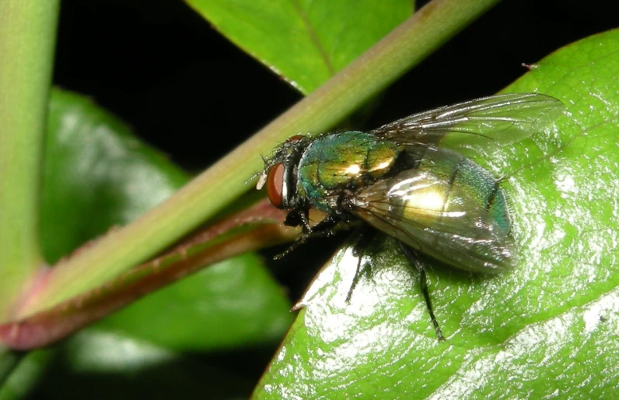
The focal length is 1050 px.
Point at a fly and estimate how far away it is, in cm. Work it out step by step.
Location: (413, 182)
Endpoints: (259, 189), (560, 112)
Size in pixels = √((560 − 259)² + (189 − 112)²) = 311 px
Physical size ≈ 1.0 cm
Distance from the camera = focal length × physical size ÷ size in pixels = 1050 × 1.0 ÷ 311 = 3.4 cm
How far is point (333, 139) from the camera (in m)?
0.04
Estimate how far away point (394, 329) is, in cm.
3.1
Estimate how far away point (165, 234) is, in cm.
3.2
